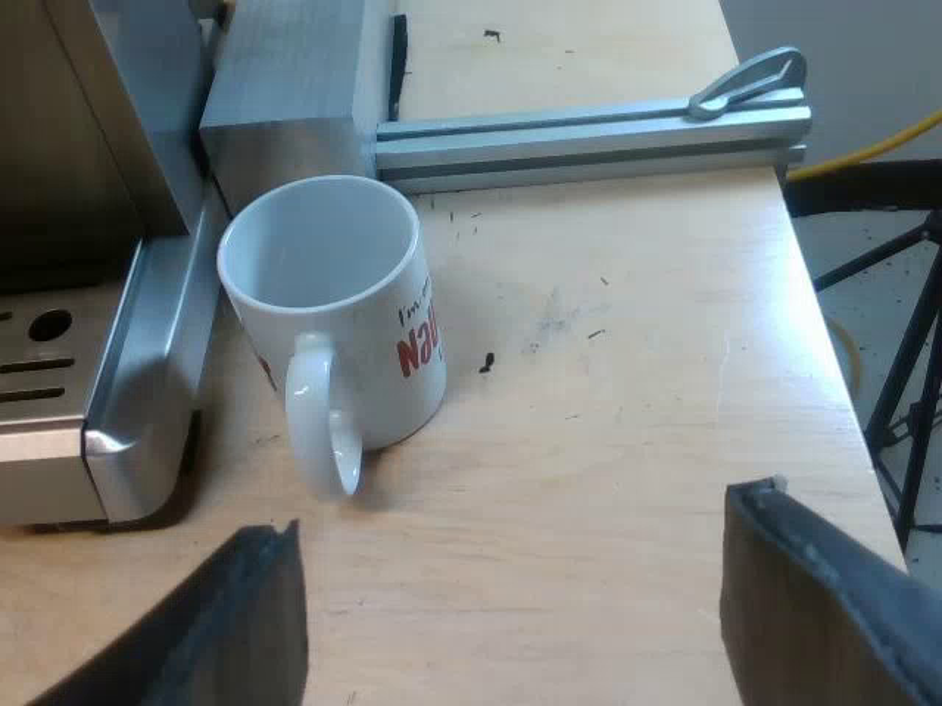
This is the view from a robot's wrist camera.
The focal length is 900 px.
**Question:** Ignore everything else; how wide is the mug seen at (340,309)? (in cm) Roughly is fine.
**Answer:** 8

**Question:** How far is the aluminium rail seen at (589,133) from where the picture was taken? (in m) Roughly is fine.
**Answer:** 0.50

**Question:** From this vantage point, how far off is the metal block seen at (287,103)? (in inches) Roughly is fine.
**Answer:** 18

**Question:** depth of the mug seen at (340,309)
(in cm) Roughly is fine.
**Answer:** 34

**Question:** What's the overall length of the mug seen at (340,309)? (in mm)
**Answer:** 121

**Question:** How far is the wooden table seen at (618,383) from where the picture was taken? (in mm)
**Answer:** 422

